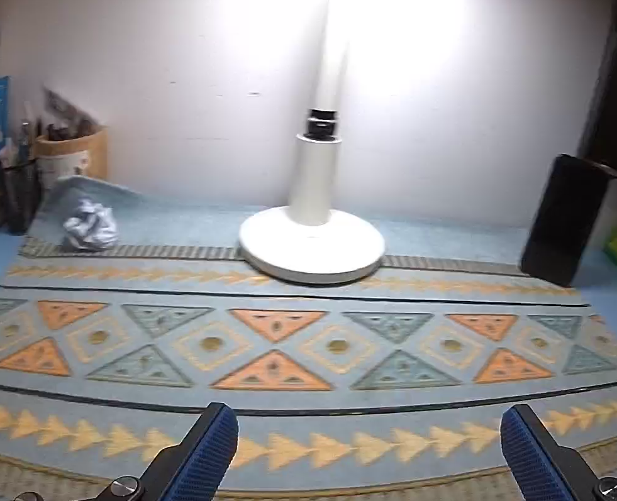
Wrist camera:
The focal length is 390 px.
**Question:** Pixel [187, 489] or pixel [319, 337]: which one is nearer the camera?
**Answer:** Pixel [187, 489]

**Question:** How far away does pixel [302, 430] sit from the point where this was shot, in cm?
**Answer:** Approximately 22.1 centimetres

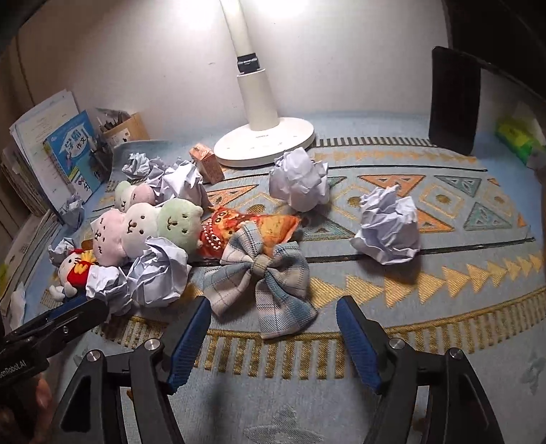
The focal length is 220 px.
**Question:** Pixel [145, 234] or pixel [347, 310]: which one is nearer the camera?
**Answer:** Pixel [347, 310]

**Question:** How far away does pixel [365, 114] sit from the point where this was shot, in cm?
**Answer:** Approximately 34.8 centimetres

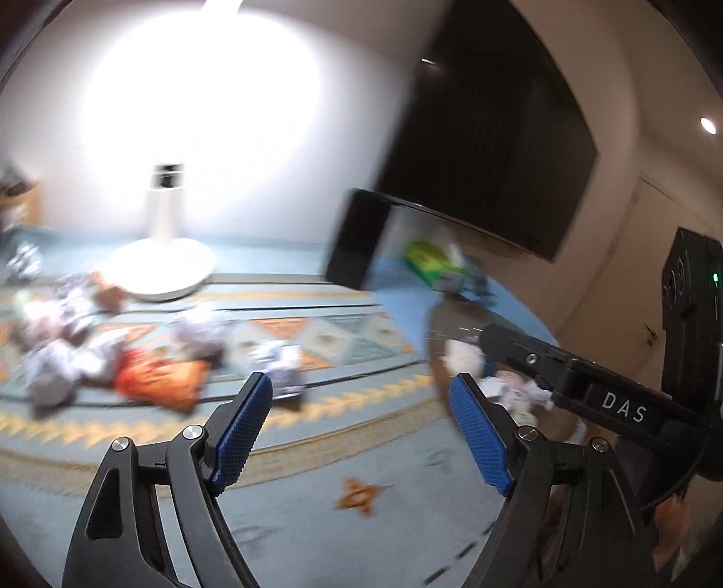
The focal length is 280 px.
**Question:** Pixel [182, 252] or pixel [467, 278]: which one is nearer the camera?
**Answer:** Pixel [182, 252]

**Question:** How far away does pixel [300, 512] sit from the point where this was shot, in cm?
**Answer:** Approximately 16.3 centimetres

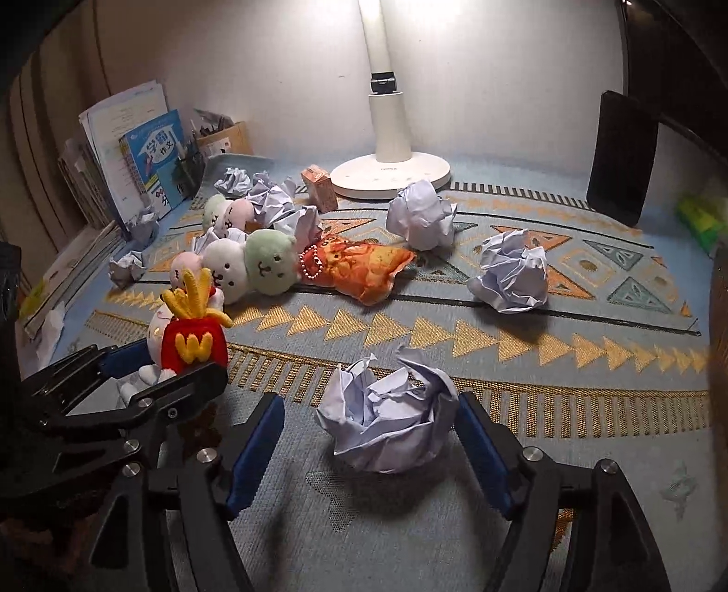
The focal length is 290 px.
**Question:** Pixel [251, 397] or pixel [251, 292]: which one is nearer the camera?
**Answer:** Pixel [251, 397]

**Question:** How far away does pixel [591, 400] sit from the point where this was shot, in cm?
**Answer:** Approximately 11.2 centimetres

